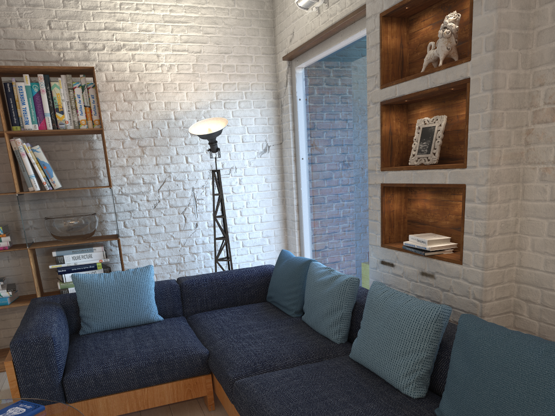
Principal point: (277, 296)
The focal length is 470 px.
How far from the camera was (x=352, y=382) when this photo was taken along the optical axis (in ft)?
7.01

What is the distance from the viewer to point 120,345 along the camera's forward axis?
2825mm

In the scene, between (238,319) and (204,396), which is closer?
(204,396)

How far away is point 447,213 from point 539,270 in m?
0.62

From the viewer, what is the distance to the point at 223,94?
4.18 meters

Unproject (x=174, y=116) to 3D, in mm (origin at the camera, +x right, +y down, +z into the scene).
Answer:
(-891, -1549, 4079)

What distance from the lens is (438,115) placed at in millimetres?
2460

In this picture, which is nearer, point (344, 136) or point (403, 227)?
point (403, 227)

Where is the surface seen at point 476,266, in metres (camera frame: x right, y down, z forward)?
(0.90, -0.13, 2.13)

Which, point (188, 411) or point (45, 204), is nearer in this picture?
point (188, 411)

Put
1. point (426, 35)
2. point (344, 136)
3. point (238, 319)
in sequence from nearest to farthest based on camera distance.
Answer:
point (426, 35) < point (238, 319) < point (344, 136)

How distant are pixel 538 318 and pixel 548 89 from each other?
0.94m

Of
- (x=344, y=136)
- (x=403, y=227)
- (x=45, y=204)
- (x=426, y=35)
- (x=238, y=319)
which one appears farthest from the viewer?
(x=45, y=204)

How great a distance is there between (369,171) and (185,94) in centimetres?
208

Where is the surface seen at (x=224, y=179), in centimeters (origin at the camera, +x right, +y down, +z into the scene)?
(-49, -108, 435)

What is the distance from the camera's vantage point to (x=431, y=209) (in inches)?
103

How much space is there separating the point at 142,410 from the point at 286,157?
2651mm

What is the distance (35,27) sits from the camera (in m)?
3.58

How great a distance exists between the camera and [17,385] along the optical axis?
2414 millimetres

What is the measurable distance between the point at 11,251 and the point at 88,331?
3.37 feet

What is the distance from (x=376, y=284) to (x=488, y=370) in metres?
0.85

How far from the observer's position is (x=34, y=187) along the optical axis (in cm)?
352

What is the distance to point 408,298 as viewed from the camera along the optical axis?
2.10m
